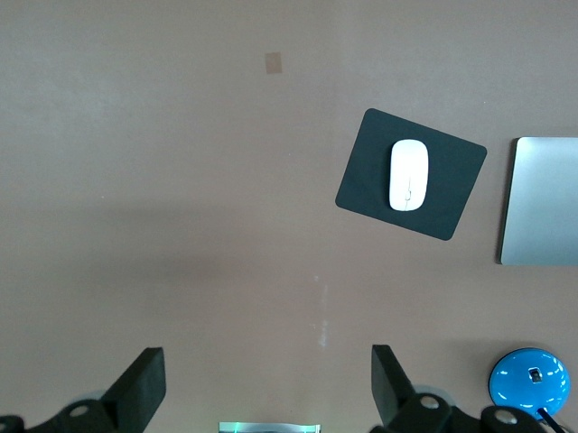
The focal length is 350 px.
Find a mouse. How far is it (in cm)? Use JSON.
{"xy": [410, 160], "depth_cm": 54.0}
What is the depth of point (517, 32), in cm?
52.1
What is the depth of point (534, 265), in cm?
59.4
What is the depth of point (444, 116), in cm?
54.6
